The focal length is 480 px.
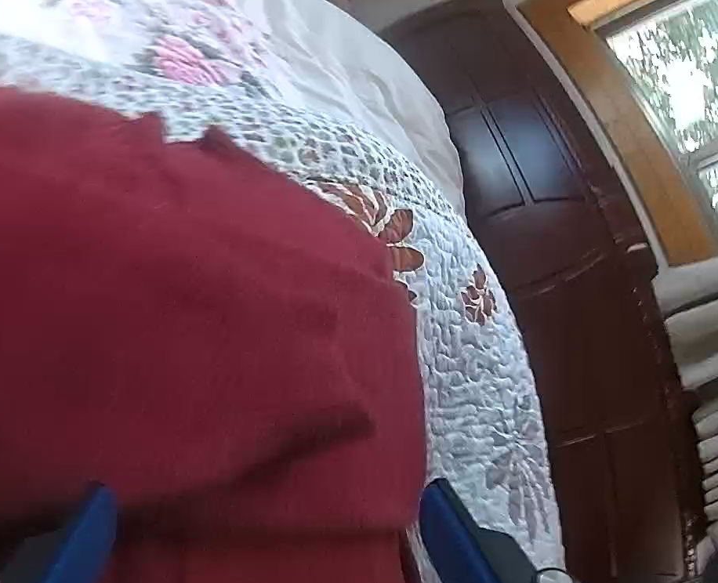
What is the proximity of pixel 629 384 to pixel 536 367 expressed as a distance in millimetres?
223

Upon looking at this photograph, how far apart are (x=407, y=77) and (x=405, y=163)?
700 mm

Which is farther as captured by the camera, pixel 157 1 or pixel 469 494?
pixel 157 1

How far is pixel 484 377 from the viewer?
53.8 centimetres

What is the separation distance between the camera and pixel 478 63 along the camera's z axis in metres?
1.293

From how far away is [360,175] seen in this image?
47.1cm

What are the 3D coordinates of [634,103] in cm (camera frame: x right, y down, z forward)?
(78.9, -54.4, 112.9)

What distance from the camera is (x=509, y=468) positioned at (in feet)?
1.692

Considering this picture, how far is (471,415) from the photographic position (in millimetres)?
500

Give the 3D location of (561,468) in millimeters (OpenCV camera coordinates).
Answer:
(457, 362, 944)

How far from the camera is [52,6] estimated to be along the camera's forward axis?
498mm

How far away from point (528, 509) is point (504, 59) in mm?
1218

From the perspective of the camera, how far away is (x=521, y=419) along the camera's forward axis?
1.880ft

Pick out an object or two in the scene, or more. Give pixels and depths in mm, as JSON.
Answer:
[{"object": "floral quilt", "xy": [472, 373], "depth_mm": 525}]

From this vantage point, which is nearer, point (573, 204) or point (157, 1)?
point (157, 1)

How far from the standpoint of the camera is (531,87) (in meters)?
1.211

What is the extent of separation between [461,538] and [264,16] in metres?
1.025

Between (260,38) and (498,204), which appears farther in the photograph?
(498,204)
